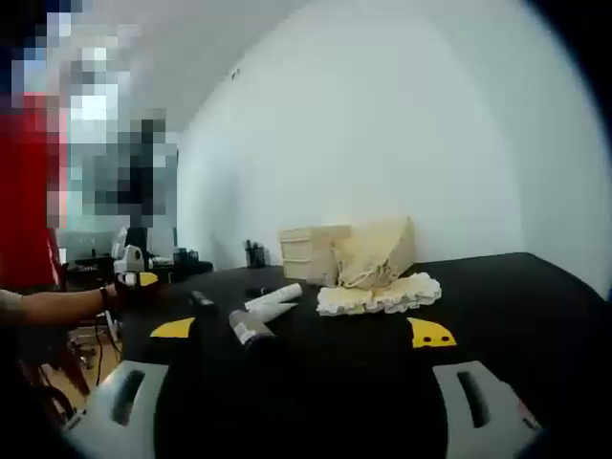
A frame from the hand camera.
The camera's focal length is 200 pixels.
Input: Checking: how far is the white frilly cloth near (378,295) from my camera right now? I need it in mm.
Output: 267 millimetres
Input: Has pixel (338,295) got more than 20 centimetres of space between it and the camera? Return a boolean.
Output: true
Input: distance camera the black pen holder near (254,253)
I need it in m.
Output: 0.964 metres
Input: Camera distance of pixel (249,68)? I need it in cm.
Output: 115.2 centimetres
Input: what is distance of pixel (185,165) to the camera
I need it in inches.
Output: 79.2 inches
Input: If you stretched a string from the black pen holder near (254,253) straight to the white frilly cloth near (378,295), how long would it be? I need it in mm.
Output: 779 millimetres
